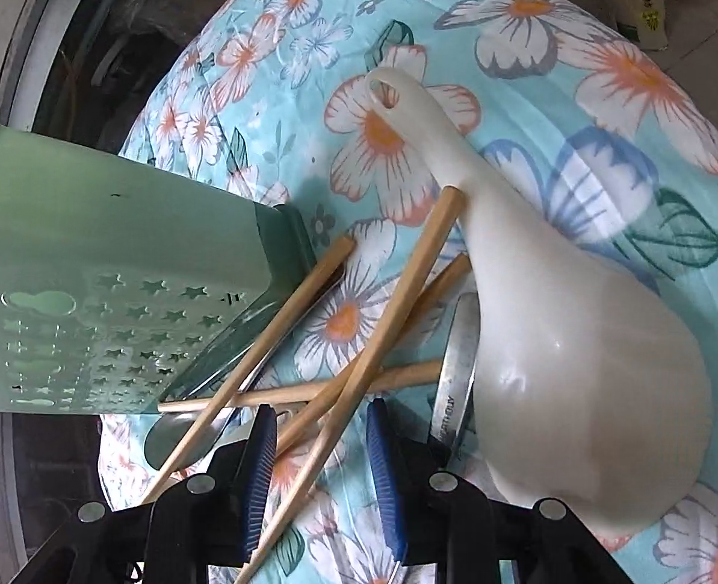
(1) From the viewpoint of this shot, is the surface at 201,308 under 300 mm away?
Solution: Yes.
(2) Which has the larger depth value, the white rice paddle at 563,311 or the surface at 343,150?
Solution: The surface at 343,150.
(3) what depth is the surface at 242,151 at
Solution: Approx. 193 mm.
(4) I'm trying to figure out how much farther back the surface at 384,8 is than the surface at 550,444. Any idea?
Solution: Approx. 60 mm.
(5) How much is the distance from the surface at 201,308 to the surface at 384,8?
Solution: Approx. 157 mm.
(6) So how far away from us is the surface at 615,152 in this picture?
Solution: Approx. 75 mm.
